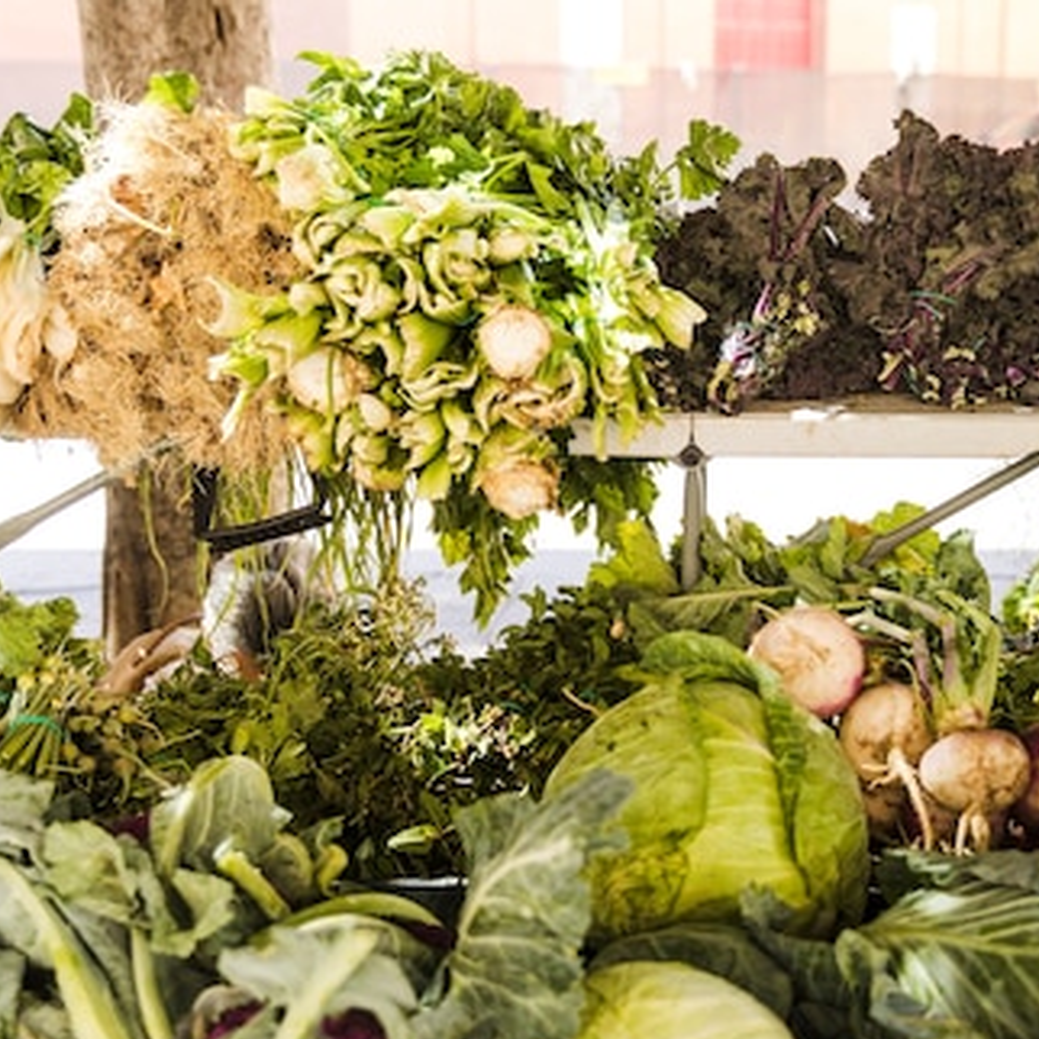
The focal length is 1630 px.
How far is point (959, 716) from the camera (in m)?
2.121
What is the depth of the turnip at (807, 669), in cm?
228.1
